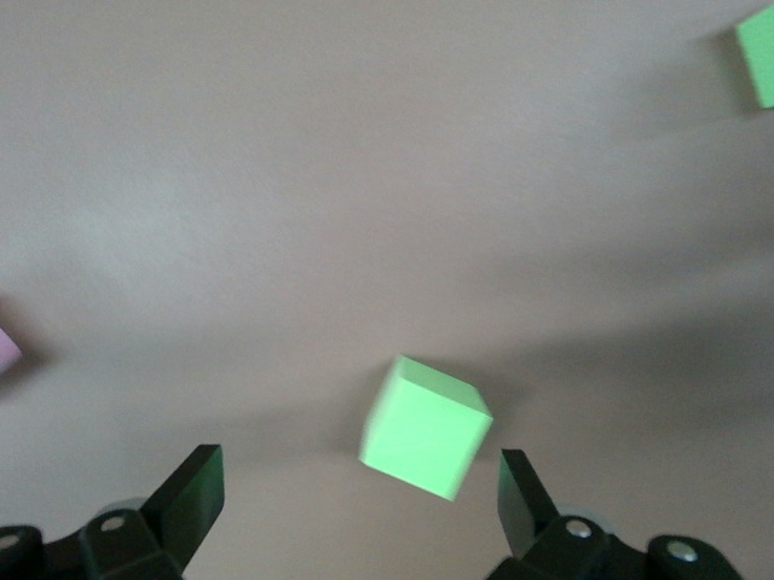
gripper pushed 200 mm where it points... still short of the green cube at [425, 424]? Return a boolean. false
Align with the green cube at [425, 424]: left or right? right
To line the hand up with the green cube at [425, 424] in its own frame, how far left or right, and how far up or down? 31 mm to the right / 27 mm down
